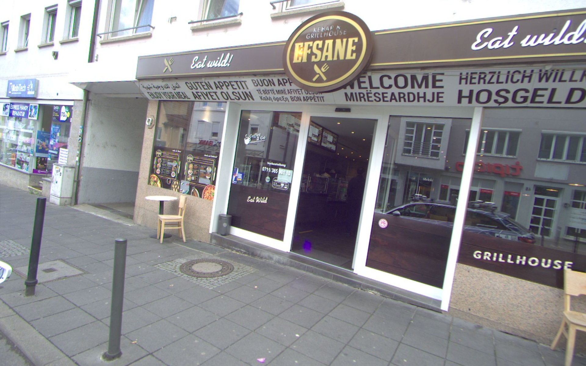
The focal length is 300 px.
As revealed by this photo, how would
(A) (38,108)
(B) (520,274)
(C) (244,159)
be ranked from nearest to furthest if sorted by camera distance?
(B) (520,274) < (C) (244,159) < (A) (38,108)

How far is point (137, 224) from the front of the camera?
6897mm

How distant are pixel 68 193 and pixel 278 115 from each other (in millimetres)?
6714

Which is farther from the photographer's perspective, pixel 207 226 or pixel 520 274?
pixel 207 226

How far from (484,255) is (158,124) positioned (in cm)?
659

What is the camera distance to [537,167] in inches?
330

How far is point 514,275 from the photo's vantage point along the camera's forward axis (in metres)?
3.39

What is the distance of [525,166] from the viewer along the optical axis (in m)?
8.59

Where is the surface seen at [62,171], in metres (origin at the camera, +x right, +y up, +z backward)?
(-6.34, 0.52, -8.23)

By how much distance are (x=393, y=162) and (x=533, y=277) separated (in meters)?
2.79

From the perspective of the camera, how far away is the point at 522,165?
8412mm

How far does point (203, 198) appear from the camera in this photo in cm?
593

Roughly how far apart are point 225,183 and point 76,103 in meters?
6.07

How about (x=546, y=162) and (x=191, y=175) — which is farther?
(x=546, y=162)

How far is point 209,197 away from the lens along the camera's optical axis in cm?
586

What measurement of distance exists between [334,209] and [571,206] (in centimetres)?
619

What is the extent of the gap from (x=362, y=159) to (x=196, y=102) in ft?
29.3

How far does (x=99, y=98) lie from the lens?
27.9 ft

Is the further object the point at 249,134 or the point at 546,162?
the point at 546,162

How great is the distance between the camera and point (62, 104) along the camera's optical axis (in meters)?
9.13

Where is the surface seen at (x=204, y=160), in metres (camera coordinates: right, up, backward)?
(-1.76, 0.58, -5.91)

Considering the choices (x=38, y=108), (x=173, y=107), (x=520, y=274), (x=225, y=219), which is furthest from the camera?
(x=38, y=108)

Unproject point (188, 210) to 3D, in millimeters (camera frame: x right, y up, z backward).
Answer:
(-2132, -382, -6082)
